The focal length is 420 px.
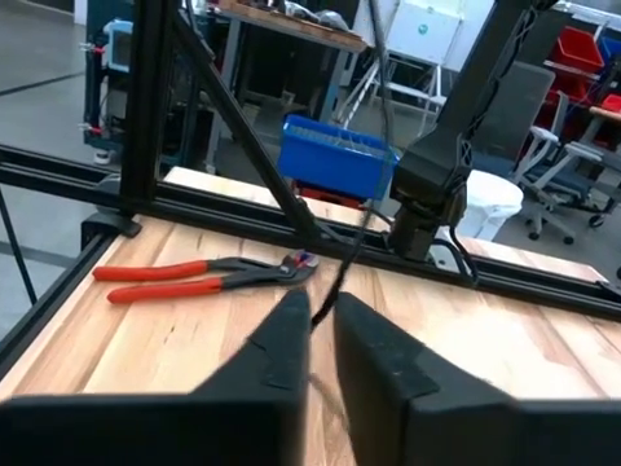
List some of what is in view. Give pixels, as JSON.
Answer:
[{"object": "single strand", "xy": [324, 308]}]

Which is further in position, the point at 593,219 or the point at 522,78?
the point at 593,219

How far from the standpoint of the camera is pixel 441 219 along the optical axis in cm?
53.1

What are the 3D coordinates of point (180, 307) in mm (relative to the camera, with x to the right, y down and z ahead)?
(-122, 69, 382)

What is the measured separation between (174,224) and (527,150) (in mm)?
2843

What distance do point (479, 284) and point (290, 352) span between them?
1.826 feet

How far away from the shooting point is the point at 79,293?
0.358m

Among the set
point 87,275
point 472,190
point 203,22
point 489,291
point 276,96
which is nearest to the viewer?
point 87,275

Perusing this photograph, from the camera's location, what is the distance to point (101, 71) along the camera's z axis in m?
2.130

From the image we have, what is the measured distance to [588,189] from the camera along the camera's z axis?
130.20 inches

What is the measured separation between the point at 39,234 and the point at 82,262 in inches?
59.40

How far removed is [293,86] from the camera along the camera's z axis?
3184 mm

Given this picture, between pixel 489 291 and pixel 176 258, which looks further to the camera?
pixel 489 291

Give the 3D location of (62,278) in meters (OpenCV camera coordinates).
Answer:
(-0.228, 0.042, 0.369)

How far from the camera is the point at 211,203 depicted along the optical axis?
557 mm

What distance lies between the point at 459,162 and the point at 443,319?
182 mm

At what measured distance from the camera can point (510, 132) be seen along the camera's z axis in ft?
8.847

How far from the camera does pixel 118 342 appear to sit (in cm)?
32.4
